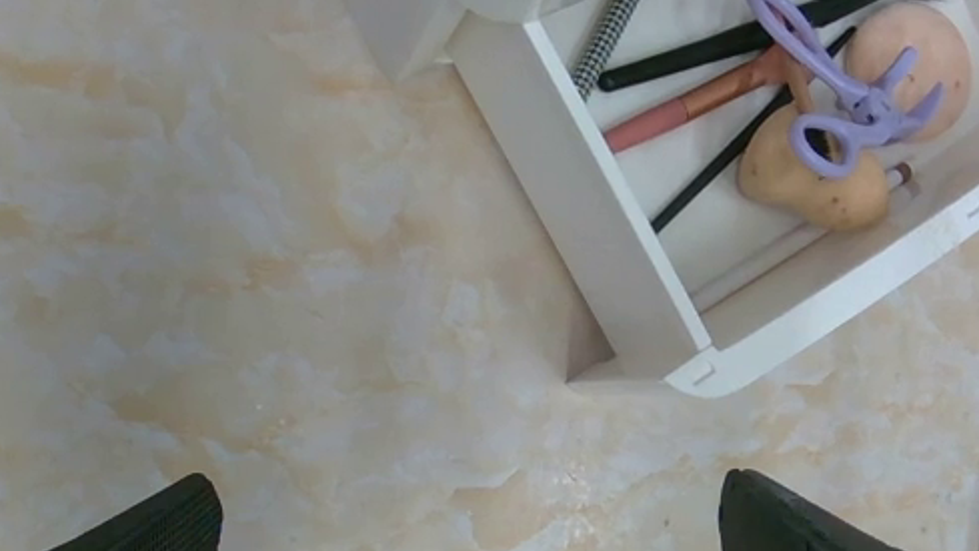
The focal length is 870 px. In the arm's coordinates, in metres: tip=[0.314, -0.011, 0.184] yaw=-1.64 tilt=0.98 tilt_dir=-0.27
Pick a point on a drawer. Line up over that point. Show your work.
Drawer: pixel (733, 329)
Where the gripper would land: (336, 470)
Error right in the picture ~ 0.122 m
Error up in the picture ~ 0.048 m
Picture right, in the arm's axes = (cos(yaw), sin(yaw)) = (cos(-1.64), sin(-1.64)) = (-0.069, -0.998)
Picture up, in the arm's axes = (-sin(yaw), cos(yaw)) = (0.998, -0.069)
Move = error right * picture right + error up * picture up = 0.122 * (-0.069, -0.998) + 0.048 * (0.998, -0.069) = (0.039, -0.125) m
Target = tip + move = (0.314, -0.011) + (0.039, -0.125) = (0.353, -0.136) m
Distance to move = sqrt(0.039**2 + (-0.125)**2) = 0.131 m
Lined up before the move (within 0.02 m)? 0.131 >= 0.02, so no
